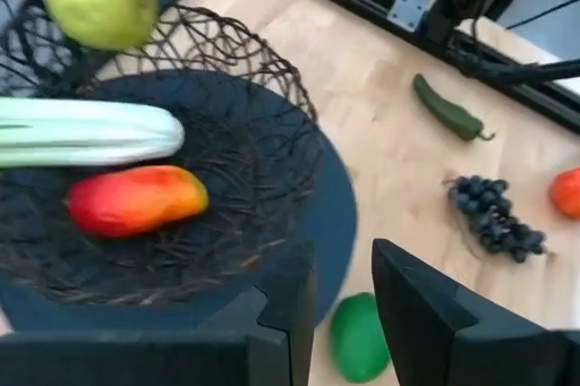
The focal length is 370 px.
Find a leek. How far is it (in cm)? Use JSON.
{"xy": [5, 131], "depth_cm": 26.7}
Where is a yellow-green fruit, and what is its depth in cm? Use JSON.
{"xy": [103, 13], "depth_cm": 25.9}
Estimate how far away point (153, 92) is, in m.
0.44
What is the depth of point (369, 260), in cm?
42.9
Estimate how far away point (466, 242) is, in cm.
47.2
